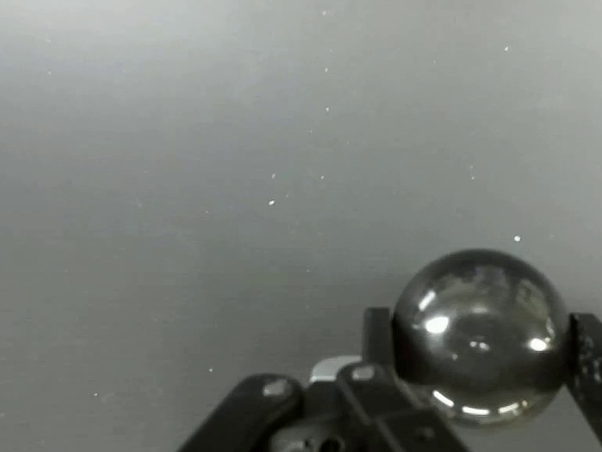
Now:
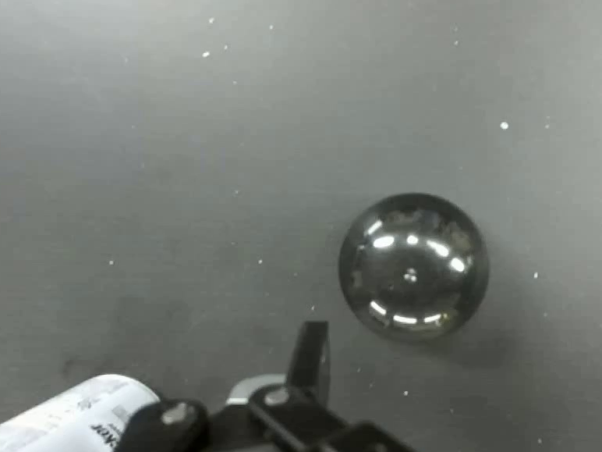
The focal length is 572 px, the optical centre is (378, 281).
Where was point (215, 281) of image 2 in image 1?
[297, 377]
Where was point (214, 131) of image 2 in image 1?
[284, 262]
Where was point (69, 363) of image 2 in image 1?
hidden
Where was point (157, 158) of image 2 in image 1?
[241, 287]
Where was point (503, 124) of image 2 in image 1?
[516, 237]
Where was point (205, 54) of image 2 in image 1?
[271, 203]
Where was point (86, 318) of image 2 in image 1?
[195, 413]
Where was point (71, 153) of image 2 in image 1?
[170, 288]
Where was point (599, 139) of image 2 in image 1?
[595, 243]
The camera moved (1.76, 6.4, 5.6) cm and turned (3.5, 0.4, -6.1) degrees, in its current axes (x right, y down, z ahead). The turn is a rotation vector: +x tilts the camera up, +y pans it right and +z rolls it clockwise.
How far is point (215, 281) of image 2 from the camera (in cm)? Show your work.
In image 1: (297, 377)
Lens distortion: small
With the camera's turn undone = (297, 377) rotated by (-3.5, -0.4, 6.1) degrees = (280, 404)
Disparity in y = 404 - 281 = 123 px
Pixels from centre = 404 - 281 = 123 px
Depth = (focal length × move down - pixels from centre × move ahead) / disparity = (572 × 6.4 - 123 × 5.6) / 123 = (3660.8 - 688.8) / 123 = 2972 / 123 = 24.2 cm
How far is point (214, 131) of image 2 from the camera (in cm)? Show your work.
In image 1: (284, 262)
Lens distortion: small
With the camera's turn undone = (284, 262) rotated by (-3.5, -0.4, 6.1) degrees = (281, 287)
Disparity in y = 287 - 131 = 156 px
Pixels from centre = 287 - 281 = 6 px
Depth = (focal length × move down - pixels from centre × move ahead) / disparity = (572 × 6.4 - 6 × 5.6) / 156 = (3660.8 - 33.6) / 156 = 3627.2 / 156 = 23.3 cm
